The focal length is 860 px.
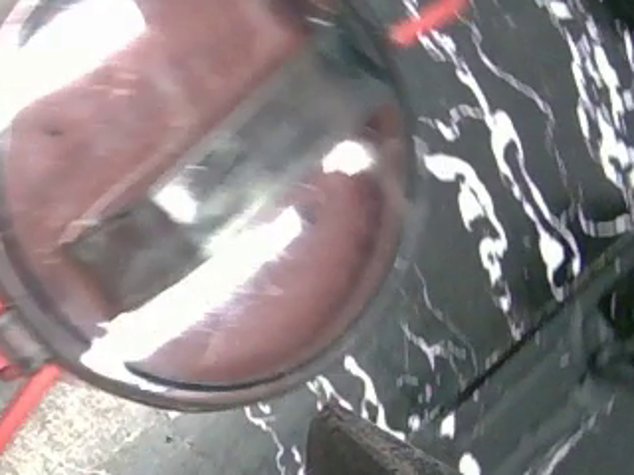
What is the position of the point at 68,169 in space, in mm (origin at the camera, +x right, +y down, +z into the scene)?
(-68, -19, 229)

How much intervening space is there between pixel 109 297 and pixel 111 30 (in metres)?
0.077

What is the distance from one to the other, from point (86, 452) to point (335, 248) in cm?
19.6

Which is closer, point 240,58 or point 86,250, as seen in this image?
point 86,250

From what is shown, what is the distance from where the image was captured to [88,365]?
0.221 m

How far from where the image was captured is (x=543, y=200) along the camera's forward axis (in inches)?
21.81

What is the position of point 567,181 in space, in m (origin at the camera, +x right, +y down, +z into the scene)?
(0.142, -0.032, 0.564)

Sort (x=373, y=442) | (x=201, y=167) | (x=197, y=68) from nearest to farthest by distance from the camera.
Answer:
(x=373, y=442) < (x=201, y=167) < (x=197, y=68)

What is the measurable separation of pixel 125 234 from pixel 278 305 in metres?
0.064

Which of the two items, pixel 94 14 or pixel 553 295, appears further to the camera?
pixel 553 295

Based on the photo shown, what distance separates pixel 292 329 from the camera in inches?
10.36

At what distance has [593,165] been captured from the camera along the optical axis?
0.575 metres

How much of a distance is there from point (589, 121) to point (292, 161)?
0.398 meters

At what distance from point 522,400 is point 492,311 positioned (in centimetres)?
5.6

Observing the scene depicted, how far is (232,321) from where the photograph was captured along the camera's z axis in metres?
0.251

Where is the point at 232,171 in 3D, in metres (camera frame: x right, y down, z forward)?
(-0.021, -0.016, 0.210)

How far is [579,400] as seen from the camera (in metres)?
0.556

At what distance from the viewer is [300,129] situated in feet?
0.722

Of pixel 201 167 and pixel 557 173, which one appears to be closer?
pixel 201 167

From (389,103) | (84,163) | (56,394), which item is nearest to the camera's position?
(84,163)

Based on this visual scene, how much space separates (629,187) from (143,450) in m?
0.346

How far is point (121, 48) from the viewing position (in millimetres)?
243

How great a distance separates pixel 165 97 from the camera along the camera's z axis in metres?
0.249
